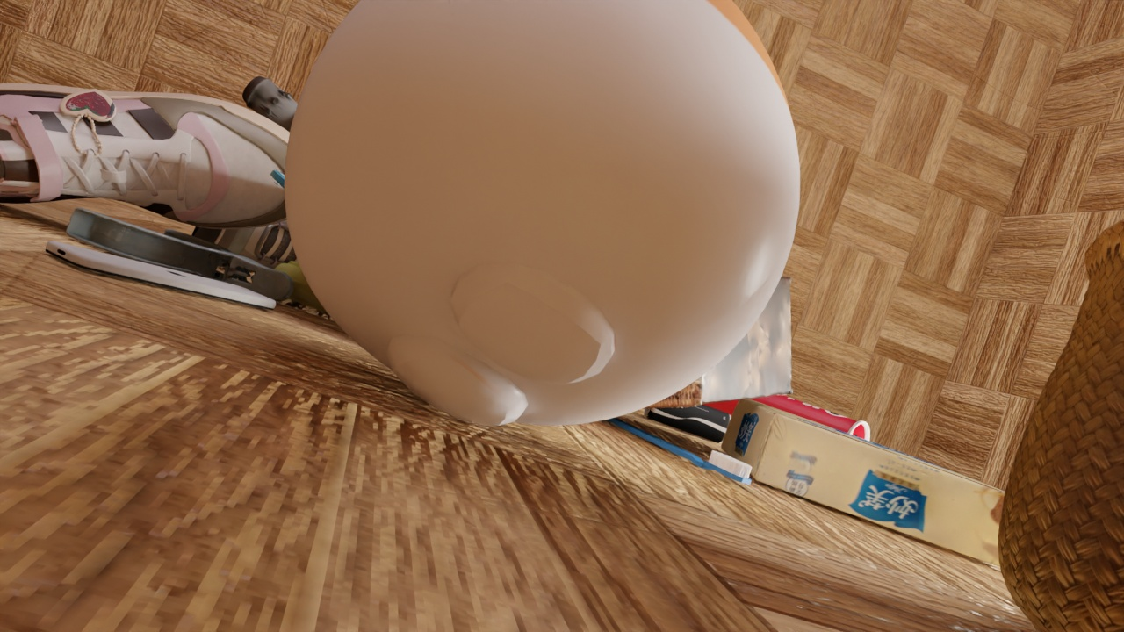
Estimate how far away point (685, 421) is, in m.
0.784
